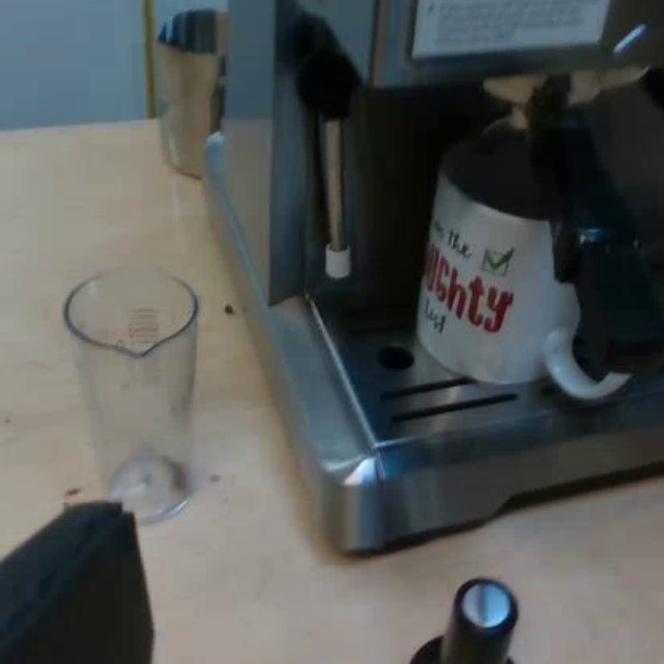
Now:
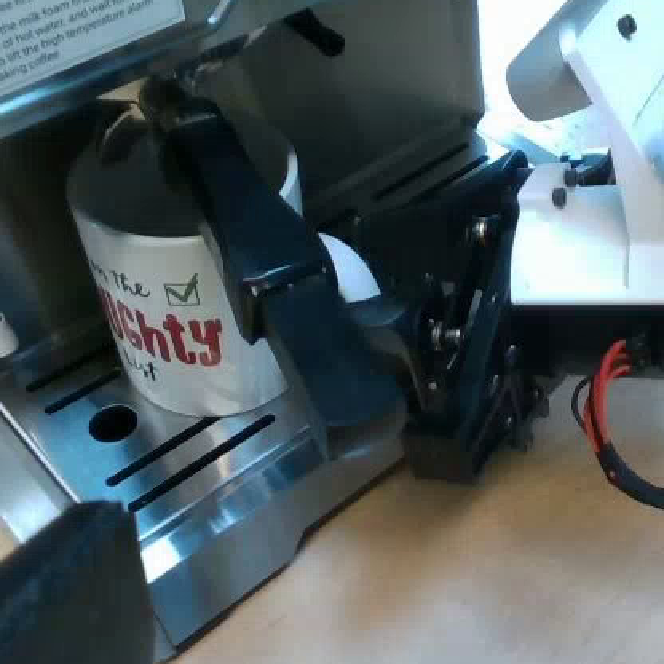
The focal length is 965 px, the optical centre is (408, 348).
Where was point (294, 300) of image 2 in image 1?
[607, 259]
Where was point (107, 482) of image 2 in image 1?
[379, 395]
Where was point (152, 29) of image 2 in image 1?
[575, 41]
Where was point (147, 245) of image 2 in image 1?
[487, 215]
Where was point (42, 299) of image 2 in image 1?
[375, 248]
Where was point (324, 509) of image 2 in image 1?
[534, 487]
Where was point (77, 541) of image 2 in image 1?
on the gripper
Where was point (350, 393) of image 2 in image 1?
[637, 322]
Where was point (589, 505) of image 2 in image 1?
out of view
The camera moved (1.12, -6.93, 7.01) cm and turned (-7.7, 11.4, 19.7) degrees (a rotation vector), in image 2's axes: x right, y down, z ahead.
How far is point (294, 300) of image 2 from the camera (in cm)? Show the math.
In image 1: (607, 259)
Lens distortion: small
With the camera's turn undone = (607, 259) rotated by (7.7, -11.4, -19.7) degrees = (354, 100)
Parallax in y = 100 - 300 = -200 px
Pixels from centre = 100 - 348 = -248 px
Depth = (focal length * move down - pixels from centre * move ahead) / parallax = (965 * (-6.93) - (-248) * 7.01) / (-200) = (-6687.45 - (-1738.48)) / (-200) = -4948.97 / (-200) = 24.7 cm
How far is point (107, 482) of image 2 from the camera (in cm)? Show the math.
In image 1: (379, 395)
Lens distortion: small
With the camera's turn undone = (379, 395) rotated by (7.7, -11.4, -19.7) degrees = (182, 307)
Parallax in y = 307 - 482 = -175 px
Pixels from centre = 307 - 348 = -41 px
Depth = (focal length * move down - pixels from centre * move ahead) / parallax = (965 * (-6.93) - (-41) * 7.01) / (-175) = (-6687.45 - (-287.41)) / (-175) = -6400.04 / (-175) = 36.6 cm
